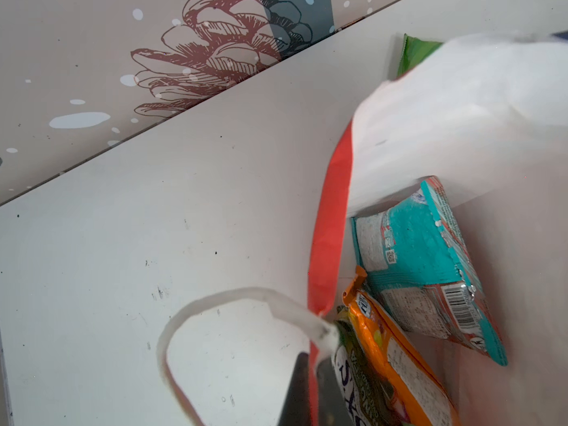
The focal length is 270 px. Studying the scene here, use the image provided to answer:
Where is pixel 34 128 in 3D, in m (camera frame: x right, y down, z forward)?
(-0.314, -0.100, 0.379)

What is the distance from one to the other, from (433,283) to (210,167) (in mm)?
311

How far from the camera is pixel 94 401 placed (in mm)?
373

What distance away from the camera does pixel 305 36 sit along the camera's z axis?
1.276ft

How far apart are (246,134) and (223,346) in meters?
0.259

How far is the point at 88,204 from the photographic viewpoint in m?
0.425

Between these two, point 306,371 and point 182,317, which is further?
point 182,317

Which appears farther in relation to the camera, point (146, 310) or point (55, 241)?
point (55, 241)

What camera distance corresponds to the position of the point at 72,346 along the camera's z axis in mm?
393

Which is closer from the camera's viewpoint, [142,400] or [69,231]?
[142,400]

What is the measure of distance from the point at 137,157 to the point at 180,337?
244 mm

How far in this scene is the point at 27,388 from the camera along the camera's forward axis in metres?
0.398

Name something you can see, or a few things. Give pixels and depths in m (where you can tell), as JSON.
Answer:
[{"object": "paper bag", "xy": [330, 224]}, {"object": "teal packet", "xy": [416, 266], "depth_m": 0.187}, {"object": "table", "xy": [114, 266], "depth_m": 0.399}, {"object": "orange pack", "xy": [387, 372]}, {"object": "white cord handle", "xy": [165, 346]}]

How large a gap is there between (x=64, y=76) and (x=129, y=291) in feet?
0.827

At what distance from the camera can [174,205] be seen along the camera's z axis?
39.3 cm

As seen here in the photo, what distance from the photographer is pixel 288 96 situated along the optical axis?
381 mm

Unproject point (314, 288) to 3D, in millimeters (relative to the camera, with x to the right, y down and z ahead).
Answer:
(11, 24, 95)

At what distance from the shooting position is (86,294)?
401 mm
